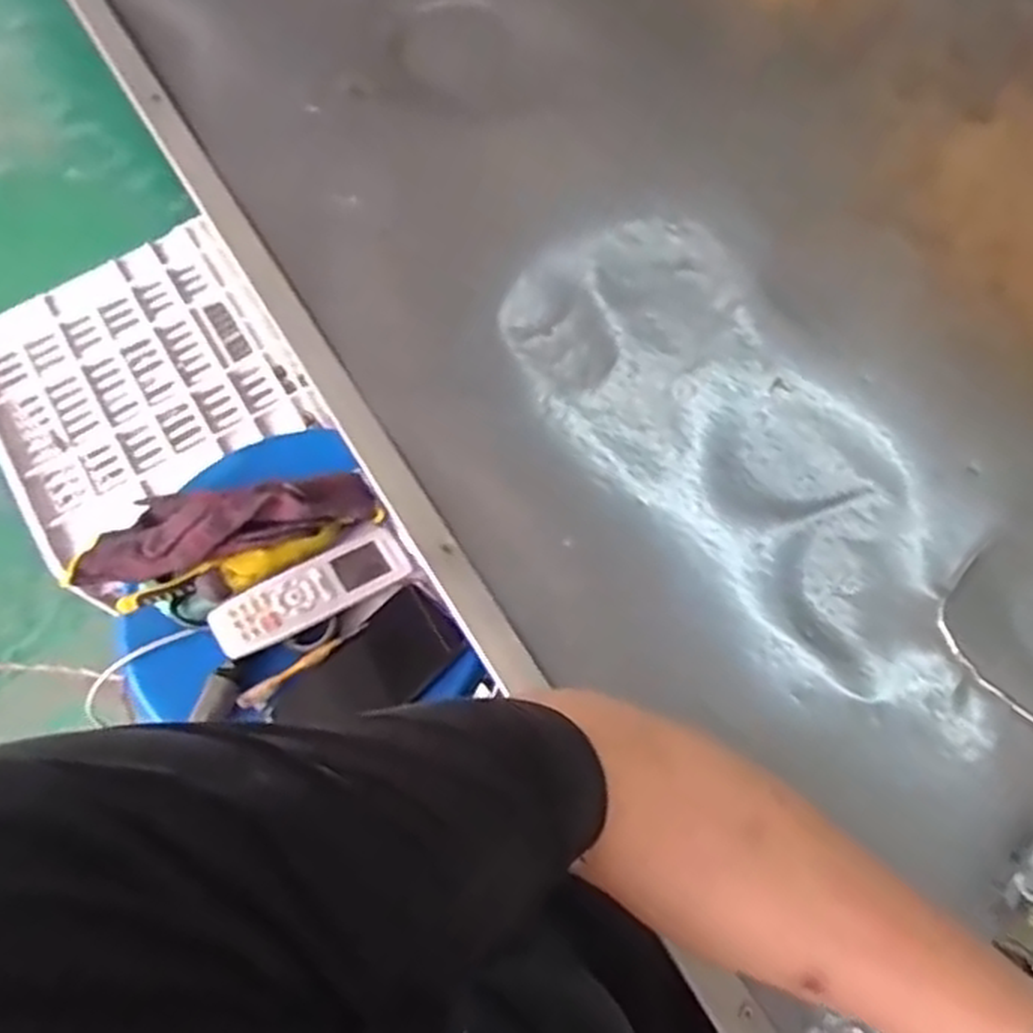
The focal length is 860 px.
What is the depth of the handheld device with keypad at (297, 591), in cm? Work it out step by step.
Endpoints: (215, 638), (401, 543)
True span: about 17.6 cm
Span in the image = sqrt((401 - 215)^2 + (638 - 543)^2) = 209 px
Depth = focal length * true span / span in the image = 860 * 17.6 / 209 = 72.4 cm
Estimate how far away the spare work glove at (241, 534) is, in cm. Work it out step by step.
Endpoints: (79, 555), (373, 520)
True span: about 25.2 cm
Span in the image = sqrt((373 - 79)^2 + (555 - 520)^2) = 296 px
Depth = focal length * true span / span in the image = 860 * 25.2 / 296 = 73.2 cm
